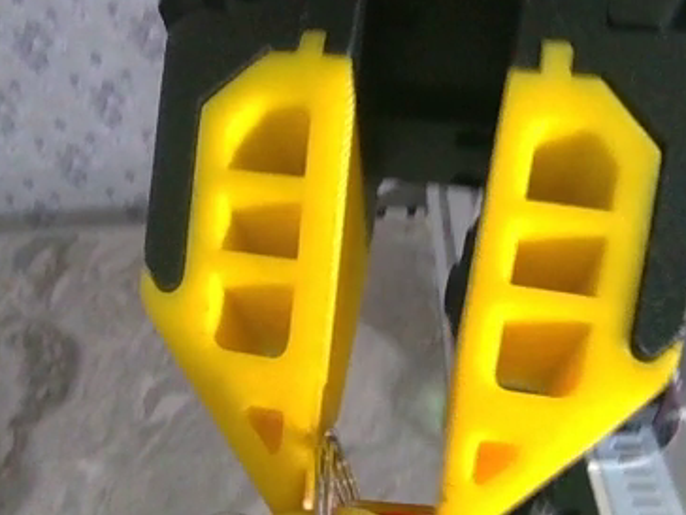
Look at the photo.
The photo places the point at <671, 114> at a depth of 0.094 m.
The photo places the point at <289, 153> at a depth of 0.107 m.
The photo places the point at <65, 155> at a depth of 0.772 m.
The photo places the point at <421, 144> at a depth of 0.144 m.
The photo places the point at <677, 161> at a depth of 0.093 m.
